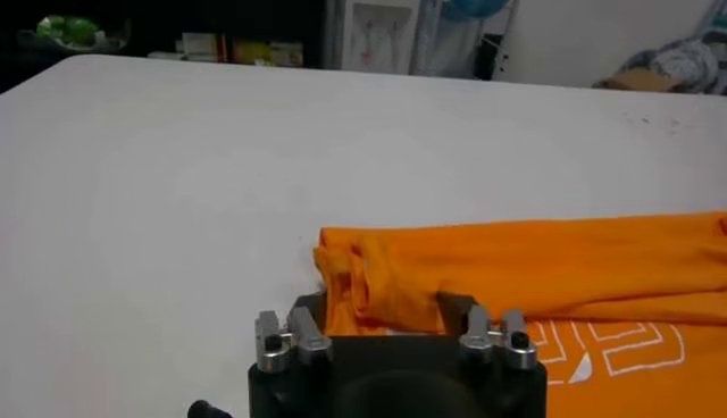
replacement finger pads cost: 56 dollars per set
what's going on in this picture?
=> a black gripper with metal joints is at a bunched-up part of an orange garment on a white table, with some clutter in the background.
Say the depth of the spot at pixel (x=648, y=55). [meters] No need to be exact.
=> 2.13
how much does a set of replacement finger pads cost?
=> a set costs 56 dollars.
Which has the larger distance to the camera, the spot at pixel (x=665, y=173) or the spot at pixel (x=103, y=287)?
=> spot at pixel (x=665, y=173)
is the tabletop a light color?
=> yes, the tabletop is white or light grey.
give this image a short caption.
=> gripper handling orange fabric on a white table
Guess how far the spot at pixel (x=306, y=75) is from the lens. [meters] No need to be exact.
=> 0.58
